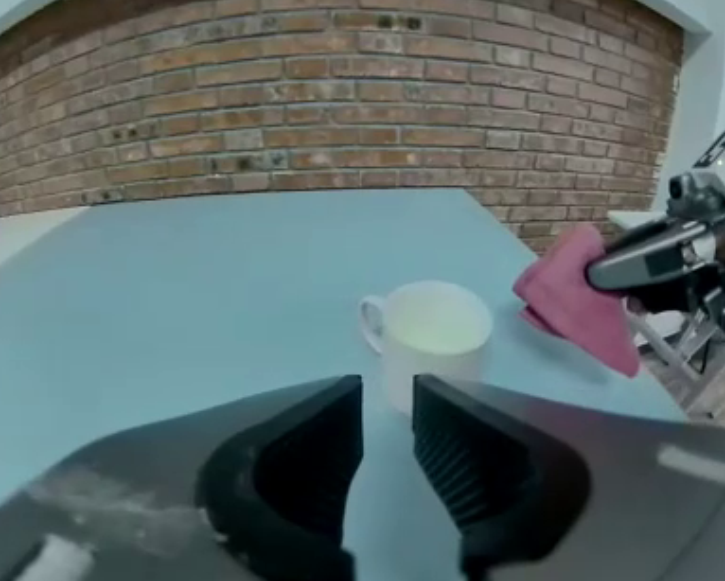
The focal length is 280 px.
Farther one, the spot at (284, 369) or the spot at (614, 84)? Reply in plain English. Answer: The farther one is the spot at (614, 84).
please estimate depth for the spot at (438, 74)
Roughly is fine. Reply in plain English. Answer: Around 22 in.
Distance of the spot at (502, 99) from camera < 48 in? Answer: yes
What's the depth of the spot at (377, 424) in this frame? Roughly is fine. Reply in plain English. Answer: The camera is 9 in from the spot at (377, 424).
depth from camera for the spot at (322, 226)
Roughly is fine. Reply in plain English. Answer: Roughly 22 in from the viewpoint.
